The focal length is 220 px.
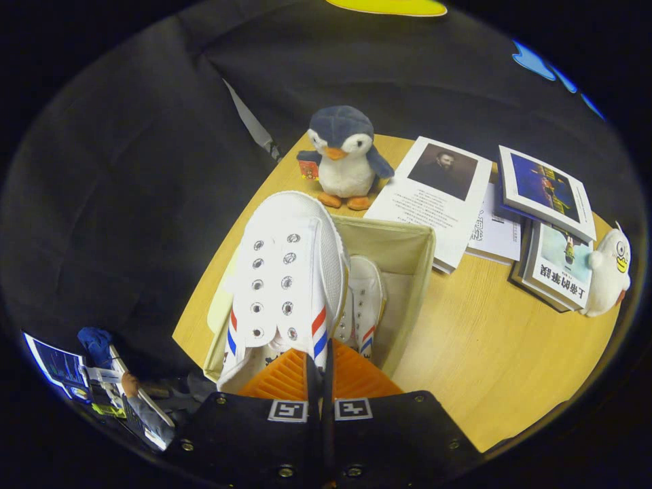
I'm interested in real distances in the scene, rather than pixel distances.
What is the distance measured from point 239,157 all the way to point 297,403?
952mm

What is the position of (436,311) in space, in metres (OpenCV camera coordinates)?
(0.186, 0.126, 0.326)

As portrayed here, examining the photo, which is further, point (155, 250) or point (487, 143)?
point (155, 250)

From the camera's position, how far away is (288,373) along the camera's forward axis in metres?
0.09

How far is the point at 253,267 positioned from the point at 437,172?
0.38 m

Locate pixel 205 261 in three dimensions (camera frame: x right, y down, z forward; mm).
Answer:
(-531, 80, 881)

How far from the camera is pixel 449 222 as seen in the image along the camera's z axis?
312 millimetres

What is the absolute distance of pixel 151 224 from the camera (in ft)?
1.99

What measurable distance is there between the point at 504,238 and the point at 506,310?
147 millimetres

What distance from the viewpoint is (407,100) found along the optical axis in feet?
1.45

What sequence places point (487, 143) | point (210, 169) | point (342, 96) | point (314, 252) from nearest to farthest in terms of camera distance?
point (314, 252) < point (487, 143) < point (342, 96) < point (210, 169)

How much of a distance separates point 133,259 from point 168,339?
51.5cm

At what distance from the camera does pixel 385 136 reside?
0.57 m

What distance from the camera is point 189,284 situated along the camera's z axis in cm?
83.6

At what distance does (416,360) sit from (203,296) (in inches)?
19.86

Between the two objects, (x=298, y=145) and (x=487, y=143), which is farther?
(x=298, y=145)

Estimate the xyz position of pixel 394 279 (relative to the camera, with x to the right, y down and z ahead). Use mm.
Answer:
(112, 64, 345)

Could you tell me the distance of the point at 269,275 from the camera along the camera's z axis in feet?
0.42

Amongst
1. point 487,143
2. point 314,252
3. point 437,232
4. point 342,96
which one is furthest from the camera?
point 342,96

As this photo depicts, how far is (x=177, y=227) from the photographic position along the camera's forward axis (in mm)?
711

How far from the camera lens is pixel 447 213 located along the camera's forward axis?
0.32 metres

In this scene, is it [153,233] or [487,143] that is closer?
[487,143]

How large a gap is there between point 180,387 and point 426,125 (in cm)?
178.4
